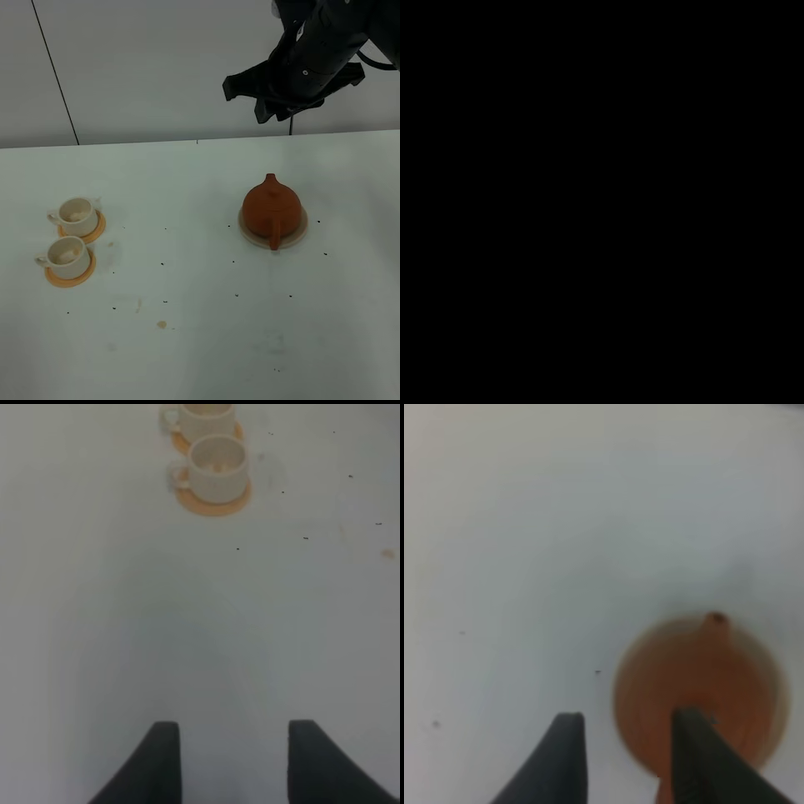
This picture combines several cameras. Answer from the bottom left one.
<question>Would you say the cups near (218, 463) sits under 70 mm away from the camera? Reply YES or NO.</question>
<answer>NO.</answer>
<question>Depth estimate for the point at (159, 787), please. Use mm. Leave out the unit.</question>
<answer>87</answer>
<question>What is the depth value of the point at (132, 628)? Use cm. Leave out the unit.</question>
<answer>15.2</answer>
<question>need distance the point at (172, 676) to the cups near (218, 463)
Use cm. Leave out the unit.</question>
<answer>9.3</answer>
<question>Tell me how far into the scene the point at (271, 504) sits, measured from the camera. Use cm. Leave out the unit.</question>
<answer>17.3</answer>
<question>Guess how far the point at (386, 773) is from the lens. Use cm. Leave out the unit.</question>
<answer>12.5</answer>
